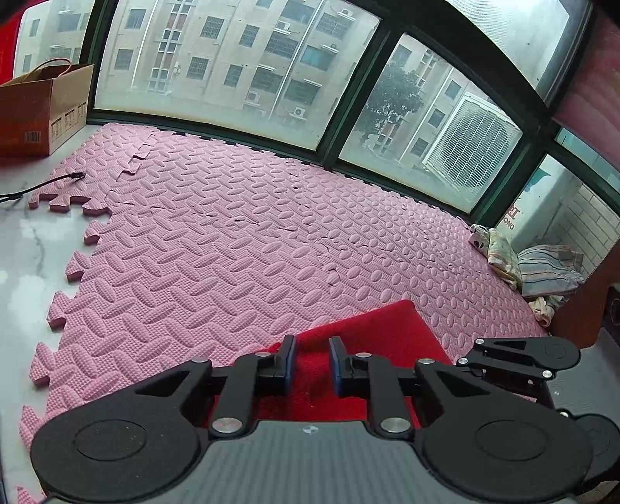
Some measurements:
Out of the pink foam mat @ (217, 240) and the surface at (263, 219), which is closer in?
pink foam mat @ (217, 240)
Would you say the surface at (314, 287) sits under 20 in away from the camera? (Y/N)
Y
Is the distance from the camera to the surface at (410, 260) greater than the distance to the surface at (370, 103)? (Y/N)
N
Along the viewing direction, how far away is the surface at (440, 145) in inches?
27.8
